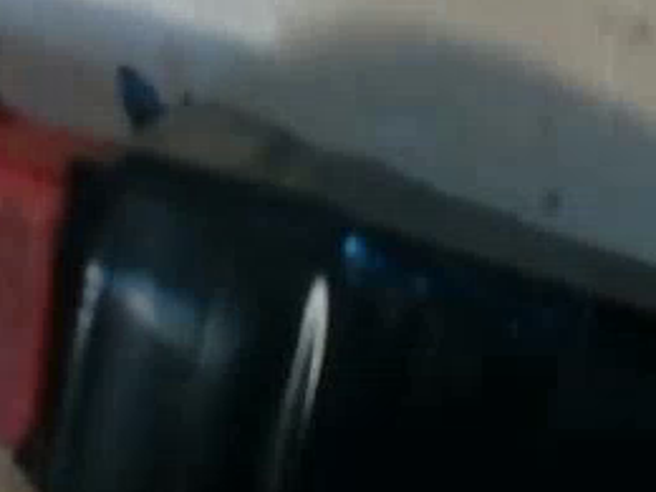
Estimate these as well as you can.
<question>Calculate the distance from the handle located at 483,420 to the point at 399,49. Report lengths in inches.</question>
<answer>approx. 1.3 in</answer>
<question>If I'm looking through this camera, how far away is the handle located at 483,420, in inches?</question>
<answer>approx. 3.5 in</answer>
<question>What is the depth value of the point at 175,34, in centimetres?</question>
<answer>approx. 11.5 cm</answer>
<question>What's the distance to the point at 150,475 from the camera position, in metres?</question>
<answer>approx. 0.089 m</answer>
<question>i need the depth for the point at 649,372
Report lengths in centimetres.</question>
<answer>approx. 9.0 cm</answer>
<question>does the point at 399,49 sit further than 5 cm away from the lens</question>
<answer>yes</answer>
